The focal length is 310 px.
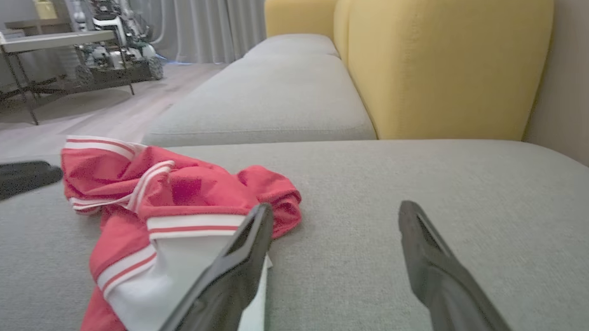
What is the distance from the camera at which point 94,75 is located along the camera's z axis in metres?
2.623

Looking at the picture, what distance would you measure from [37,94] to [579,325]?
315.6 centimetres

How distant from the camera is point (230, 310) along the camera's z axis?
0.237 feet

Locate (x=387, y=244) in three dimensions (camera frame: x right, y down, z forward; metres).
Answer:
(0.086, 0.074, 0.287)

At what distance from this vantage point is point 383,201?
1.132ft

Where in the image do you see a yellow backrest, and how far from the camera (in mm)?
[445, 46], 535 mm

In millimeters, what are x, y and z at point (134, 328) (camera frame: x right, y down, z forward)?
(-99, 102, 209)

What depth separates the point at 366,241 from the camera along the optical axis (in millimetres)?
293

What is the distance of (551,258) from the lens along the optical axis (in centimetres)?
25.5

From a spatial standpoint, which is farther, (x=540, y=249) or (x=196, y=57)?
(x=196, y=57)

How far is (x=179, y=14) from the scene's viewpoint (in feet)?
11.173

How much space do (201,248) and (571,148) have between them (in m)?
0.604

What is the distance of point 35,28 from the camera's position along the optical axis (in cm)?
238.9

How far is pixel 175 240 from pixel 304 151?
296 mm

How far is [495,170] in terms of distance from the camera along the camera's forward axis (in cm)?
39.8

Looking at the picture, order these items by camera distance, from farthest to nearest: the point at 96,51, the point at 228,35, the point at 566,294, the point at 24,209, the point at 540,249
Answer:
the point at 228,35 > the point at 96,51 > the point at 24,209 > the point at 540,249 > the point at 566,294

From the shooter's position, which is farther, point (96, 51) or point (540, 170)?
point (96, 51)

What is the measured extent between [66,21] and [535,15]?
3.233 metres
